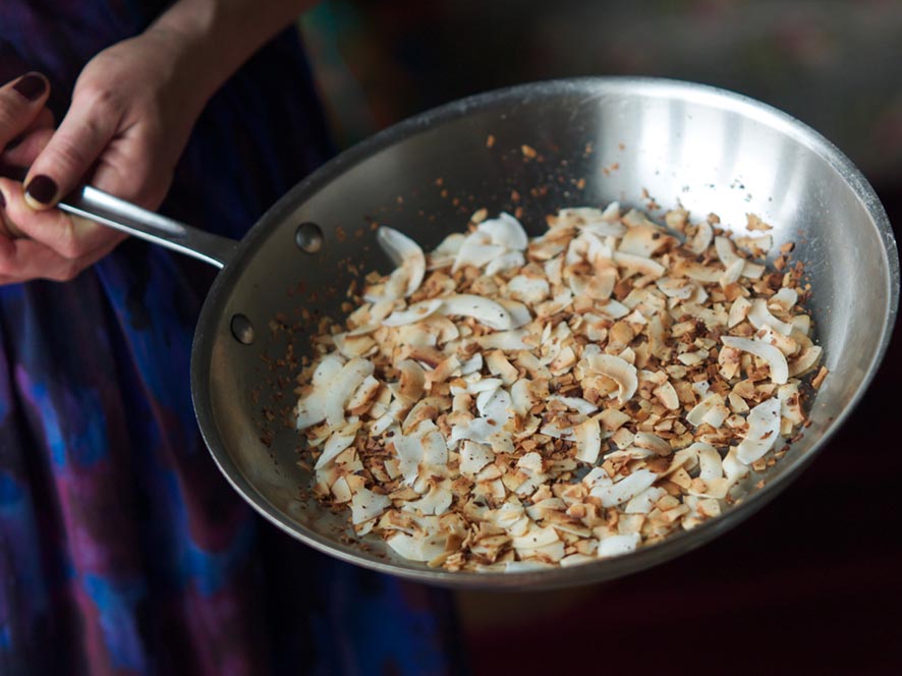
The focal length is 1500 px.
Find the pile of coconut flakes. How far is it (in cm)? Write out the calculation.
Position in the image: (557, 387)
Edges: (308, 448), (809, 326)
Size in the image = √((809 - 308)² + (448 - 326)²) = 516 px
Physical size ≈ 18.4 cm
Depth = focal length · physical size / size in the image = 1500 · 18.4 / 516 = 53.5 cm
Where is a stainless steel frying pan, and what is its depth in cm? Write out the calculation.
Position in the image: (501, 176)
Edges: (195, 335), (874, 194)
Size in the image = √((874 - 195)² + (335 - 194)²) = 693 px
Physical size ≈ 25.9 cm
Depth = focal length · physical size / size in the image = 1500 · 25.9 / 693 = 56.1 cm
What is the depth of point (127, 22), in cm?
57.9
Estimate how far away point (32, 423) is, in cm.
56.2
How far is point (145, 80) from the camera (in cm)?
55.1
